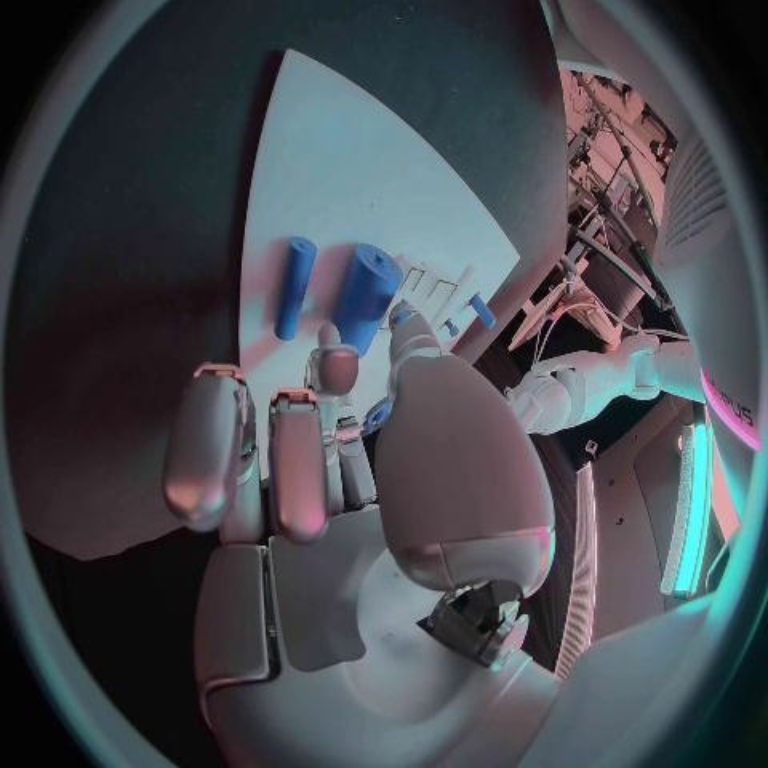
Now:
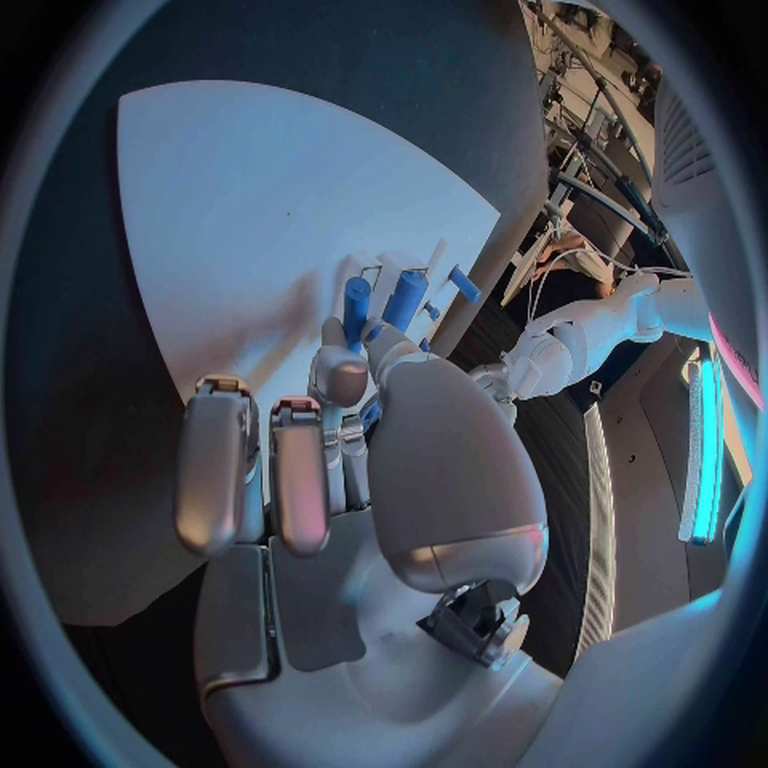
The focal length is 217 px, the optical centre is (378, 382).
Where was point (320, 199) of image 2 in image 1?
[394, 201]
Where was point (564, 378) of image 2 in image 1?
[562, 419]
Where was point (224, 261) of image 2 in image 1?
[318, 219]
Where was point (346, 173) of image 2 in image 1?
[415, 189]
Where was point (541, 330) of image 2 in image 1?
[545, 371]
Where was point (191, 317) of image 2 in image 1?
[277, 253]
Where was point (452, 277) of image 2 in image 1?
[472, 302]
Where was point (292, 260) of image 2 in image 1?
[363, 241]
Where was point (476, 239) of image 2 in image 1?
[496, 274]
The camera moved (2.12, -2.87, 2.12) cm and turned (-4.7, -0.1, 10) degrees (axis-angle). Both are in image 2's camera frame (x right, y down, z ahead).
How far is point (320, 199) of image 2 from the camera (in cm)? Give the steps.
In image 1: (394, 201)
Lens distortion: too large to triangulate
Depth by eye ~ 8.7 cm
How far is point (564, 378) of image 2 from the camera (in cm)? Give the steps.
In image 1: (562, 419)
Lens distortion: too large to triangulate
Depth by eye ~ 28.4 cm
